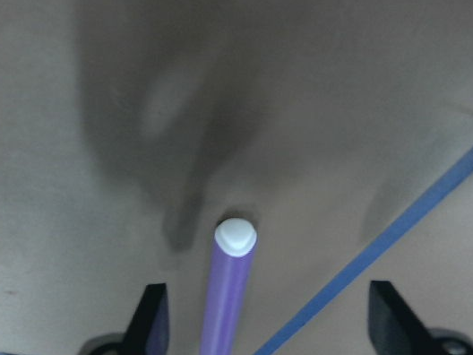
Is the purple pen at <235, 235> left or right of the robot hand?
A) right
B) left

B

